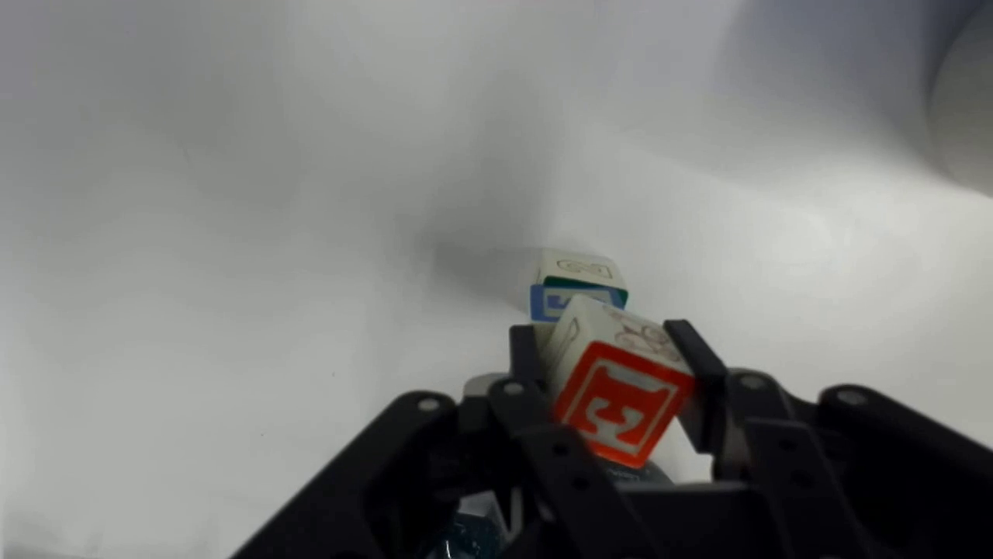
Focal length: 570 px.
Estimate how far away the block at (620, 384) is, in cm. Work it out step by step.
Physical span ≈ 3.6 cm
Edges: (554, 340), (672, 419)
Span in pixels = √((672 - 554)² + (419 - 340)²) = 142 px
Depth = focal length · physical span / span in pixels = 570 · 3.6 / 142 = 14.5 cm
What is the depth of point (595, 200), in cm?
21.6
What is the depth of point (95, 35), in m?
0.197
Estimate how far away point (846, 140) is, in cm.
20.6
